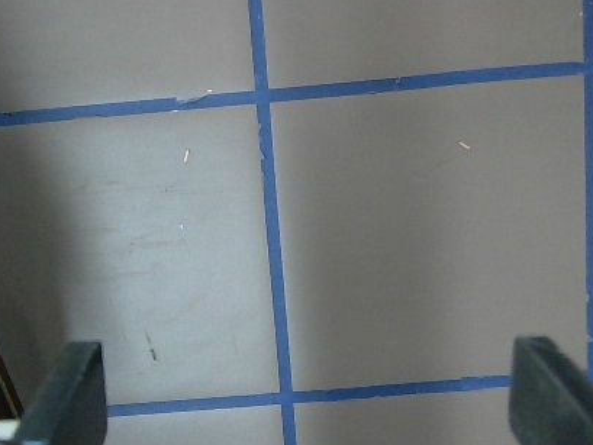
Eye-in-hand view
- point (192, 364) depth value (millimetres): 528
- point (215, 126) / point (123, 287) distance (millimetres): 142
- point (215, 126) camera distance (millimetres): 491
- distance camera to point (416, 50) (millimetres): 485
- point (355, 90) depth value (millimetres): 489
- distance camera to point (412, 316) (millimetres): 525
